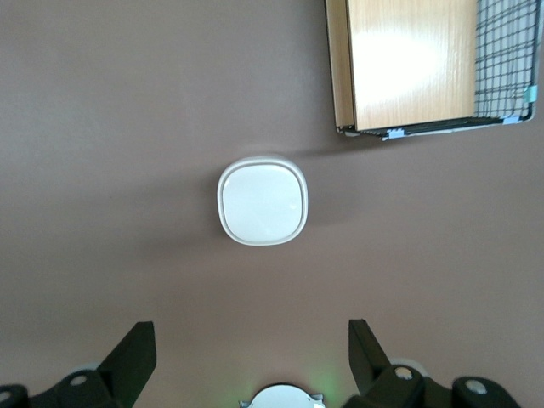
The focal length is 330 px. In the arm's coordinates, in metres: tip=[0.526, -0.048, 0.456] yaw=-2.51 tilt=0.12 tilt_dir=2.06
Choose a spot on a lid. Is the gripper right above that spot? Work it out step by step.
Lid: at (262, 200)
Where the gripper would land: (273, 185)
Error right in the picture ≈ -0.017 m
Error up in the picture ≈ -0.021 m
Picture right, in the arm's axes = (cos(yaw), sin(yaw)) = (cos(-2.51), sin(-2.51)) = (-0.807, -0.590)
Picture up, in the arm's axes = (-sin(yaw), cos(yaw)) = (0.590, -0.807)
Move = error right × picture right + error up × picture up = -0.017 × (-0.807, -0.590) + (-0.021) × (0.590, -0.807) = (0.001, 0.027) m
Target = tip + move = (0.526, -0.048) + (0.001, 0.027) = (0.527, -0.021) m
Distance to move = √(0.001² + 0.027²) = 0.027 m
Lined up (within 0.02 m)? 0.027 ≥ 0.02, so no
